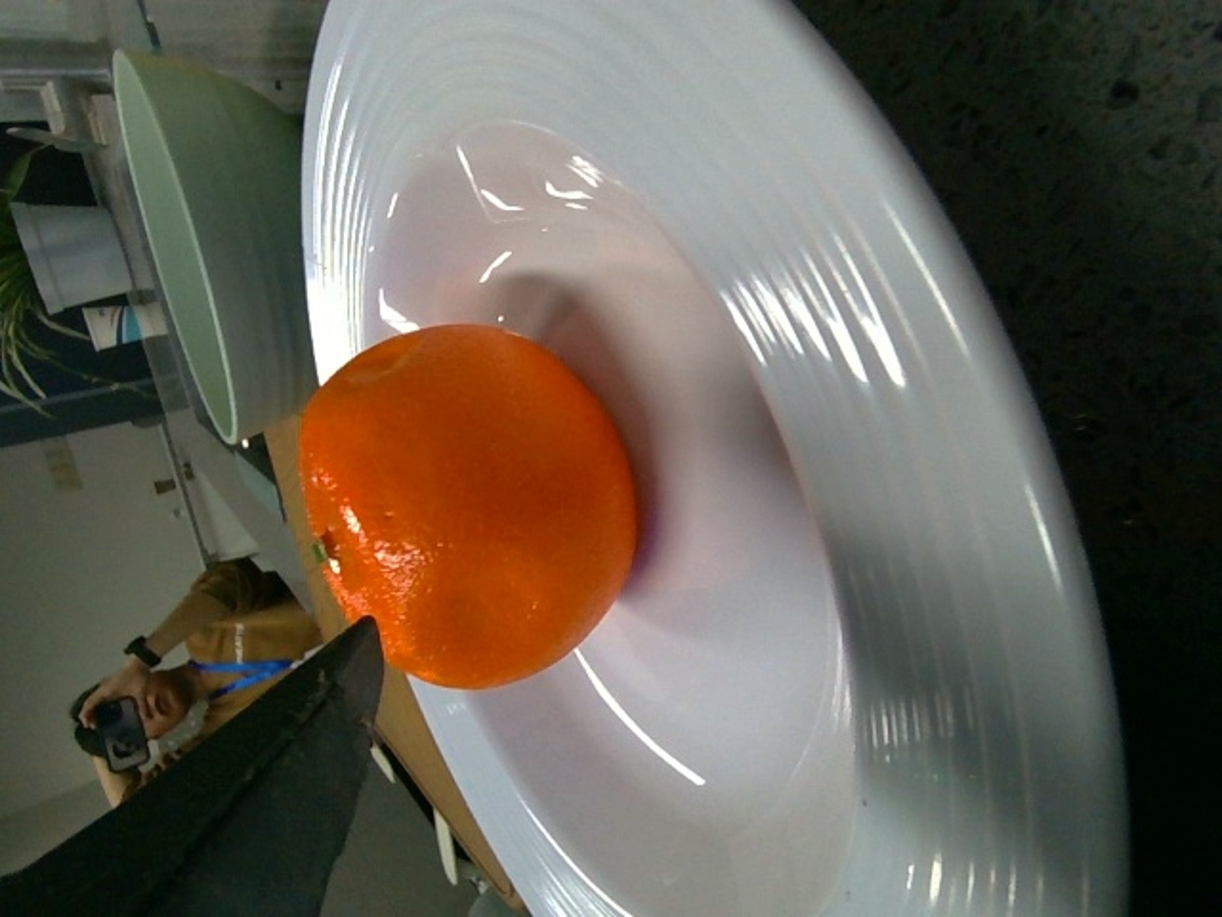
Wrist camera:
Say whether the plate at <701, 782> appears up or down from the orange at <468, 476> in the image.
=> Down
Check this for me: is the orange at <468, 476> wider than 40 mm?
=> Yes
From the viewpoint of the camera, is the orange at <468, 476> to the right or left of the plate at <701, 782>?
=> Left
